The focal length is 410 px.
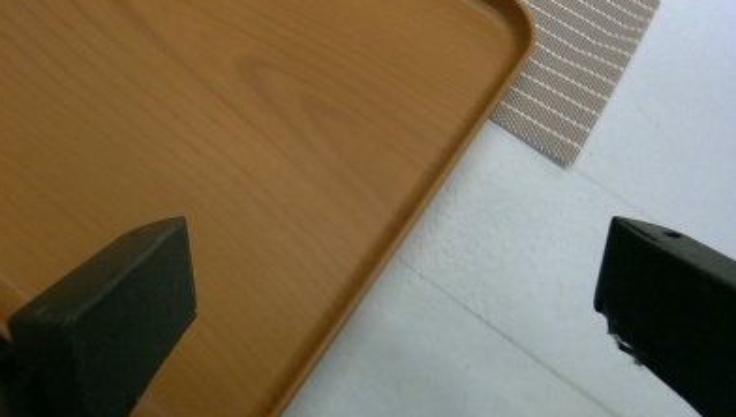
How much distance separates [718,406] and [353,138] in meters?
0.153

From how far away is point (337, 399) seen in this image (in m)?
0.154

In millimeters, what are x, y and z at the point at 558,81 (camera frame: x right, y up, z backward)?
(104, 69, -225)

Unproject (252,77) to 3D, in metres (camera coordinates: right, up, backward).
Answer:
(-0.056, 0.063, -0.195)

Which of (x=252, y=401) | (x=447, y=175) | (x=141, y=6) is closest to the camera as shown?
(x=252, y=401)

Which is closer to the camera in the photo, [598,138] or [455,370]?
[455,370]

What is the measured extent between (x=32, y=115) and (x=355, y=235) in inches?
5.97

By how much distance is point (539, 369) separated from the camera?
168 mm

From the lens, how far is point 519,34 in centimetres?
22.4

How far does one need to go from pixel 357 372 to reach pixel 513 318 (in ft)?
0.229

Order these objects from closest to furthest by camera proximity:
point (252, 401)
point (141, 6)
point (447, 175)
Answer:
point (252, 401) < point (447, 175) < point (141, 6)

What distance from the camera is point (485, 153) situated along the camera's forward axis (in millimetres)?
202

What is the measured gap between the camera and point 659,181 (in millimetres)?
211

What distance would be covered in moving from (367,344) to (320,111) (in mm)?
107

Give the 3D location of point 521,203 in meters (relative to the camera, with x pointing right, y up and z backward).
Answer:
(0.072, 0.002, -0.195)

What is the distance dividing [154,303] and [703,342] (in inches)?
3.73

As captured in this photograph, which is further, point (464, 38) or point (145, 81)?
point (464, 38)

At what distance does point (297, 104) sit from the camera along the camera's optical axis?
193 millimetres

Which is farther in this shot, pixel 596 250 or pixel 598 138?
pixel 598 138

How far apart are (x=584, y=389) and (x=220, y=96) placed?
203 millimetres

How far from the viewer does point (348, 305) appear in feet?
0.506

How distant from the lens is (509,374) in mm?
166

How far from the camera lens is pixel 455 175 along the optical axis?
0.195m
